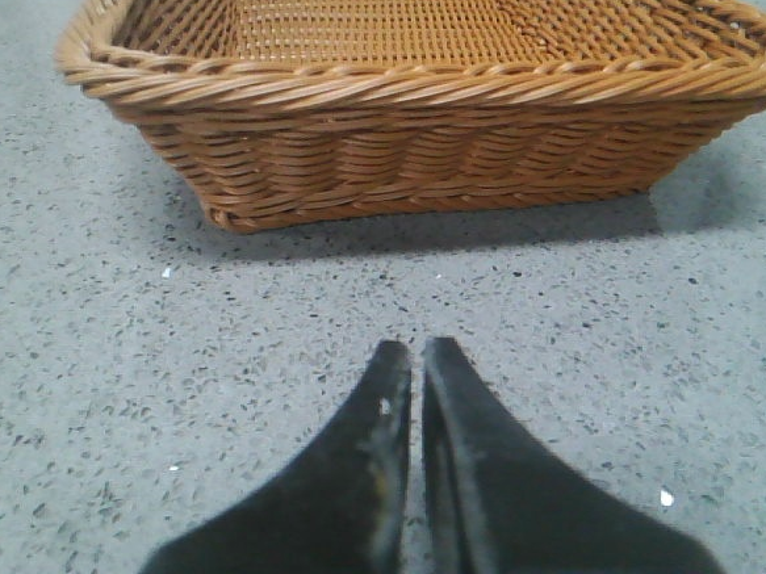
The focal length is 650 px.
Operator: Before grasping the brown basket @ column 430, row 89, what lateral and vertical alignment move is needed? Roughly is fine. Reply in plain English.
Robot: It needs 1 cm to the right and 5 cm up.
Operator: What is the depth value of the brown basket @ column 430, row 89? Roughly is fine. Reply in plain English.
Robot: Maybe 18 cm.
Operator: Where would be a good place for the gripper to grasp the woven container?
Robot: By its rim
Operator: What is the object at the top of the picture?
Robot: A wicker basket
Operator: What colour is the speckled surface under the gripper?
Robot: Light grey
